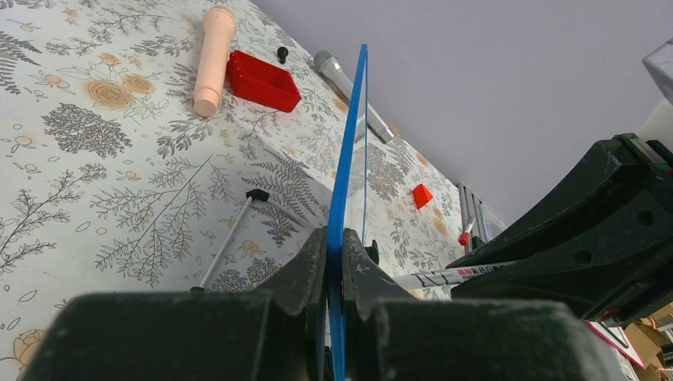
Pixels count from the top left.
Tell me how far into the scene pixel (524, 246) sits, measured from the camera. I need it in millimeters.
207

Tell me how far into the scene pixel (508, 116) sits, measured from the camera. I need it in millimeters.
760

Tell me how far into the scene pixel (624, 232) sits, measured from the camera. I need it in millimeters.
159

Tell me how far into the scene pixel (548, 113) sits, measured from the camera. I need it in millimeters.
739

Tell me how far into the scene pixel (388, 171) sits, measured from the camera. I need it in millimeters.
635

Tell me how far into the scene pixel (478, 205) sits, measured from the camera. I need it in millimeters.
843

